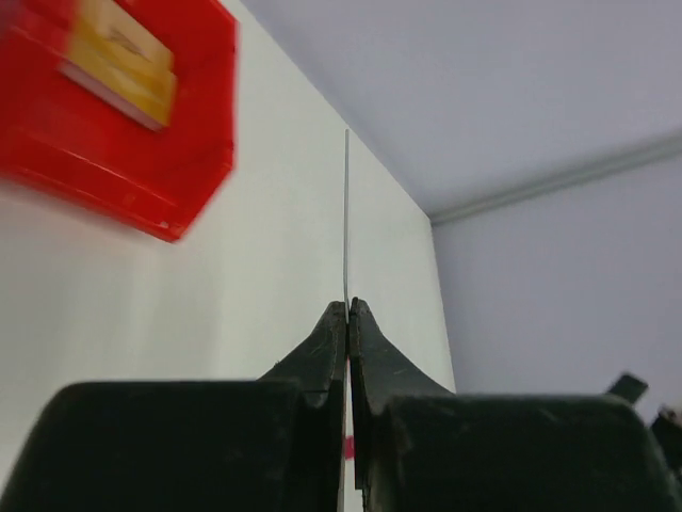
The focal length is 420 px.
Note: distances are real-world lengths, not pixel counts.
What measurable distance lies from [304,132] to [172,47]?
0.256 meters

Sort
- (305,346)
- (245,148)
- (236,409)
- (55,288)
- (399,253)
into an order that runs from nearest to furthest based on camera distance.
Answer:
1. (236,409)
2. (305,346)
3. (55,288)
4. (245,148)
5. (399,253)

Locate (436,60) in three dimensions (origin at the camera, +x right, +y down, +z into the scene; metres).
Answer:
(0.133, -0.291, 0.613)

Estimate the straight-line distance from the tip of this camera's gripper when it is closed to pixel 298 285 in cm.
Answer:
31.0

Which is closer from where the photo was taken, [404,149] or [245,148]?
[245,148]

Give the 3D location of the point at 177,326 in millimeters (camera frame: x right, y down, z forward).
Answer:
(-123, 51, 301)

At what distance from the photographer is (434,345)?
81.4 cm

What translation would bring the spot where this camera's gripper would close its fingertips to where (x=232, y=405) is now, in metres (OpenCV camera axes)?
(-0.010, -0.007, -0.116)

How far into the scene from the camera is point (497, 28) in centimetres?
56.7

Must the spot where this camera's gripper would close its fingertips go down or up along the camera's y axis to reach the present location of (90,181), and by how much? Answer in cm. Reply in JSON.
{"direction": "up", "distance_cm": 6.2}

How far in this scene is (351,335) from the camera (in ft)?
0.353

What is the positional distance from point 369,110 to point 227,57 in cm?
42.5

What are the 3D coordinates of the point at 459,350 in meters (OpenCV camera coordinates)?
(0.251, 0.207, 0.921)

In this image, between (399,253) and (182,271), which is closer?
(182,271)

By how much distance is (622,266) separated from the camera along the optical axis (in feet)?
2.660

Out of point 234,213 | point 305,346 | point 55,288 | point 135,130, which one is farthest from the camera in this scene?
point 234,213

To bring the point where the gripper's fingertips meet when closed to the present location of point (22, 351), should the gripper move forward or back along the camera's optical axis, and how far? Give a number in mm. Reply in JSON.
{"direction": "forward", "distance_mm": 64}

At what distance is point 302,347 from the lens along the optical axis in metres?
0.099

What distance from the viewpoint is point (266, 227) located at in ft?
1.412

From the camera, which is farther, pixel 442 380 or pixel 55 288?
pixel 442 380

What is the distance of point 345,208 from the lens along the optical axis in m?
0.601

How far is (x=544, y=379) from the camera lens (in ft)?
2.703

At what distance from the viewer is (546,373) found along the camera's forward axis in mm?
825

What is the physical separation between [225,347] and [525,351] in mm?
709

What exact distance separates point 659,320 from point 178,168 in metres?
0.854

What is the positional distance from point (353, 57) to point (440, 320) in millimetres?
555

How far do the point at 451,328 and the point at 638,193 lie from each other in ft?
1.544
